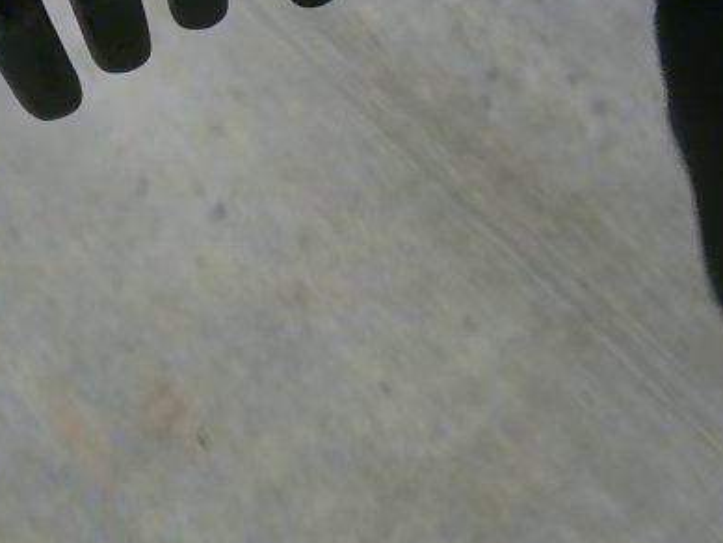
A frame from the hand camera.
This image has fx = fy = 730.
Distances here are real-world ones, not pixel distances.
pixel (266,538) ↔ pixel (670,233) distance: 33.1 centimetres
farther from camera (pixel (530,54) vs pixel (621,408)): pixel (530,54)
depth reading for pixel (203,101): 53.9 centimetres
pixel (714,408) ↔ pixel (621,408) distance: 5.7 centimetres
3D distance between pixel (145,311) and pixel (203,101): 16.3 centimetres
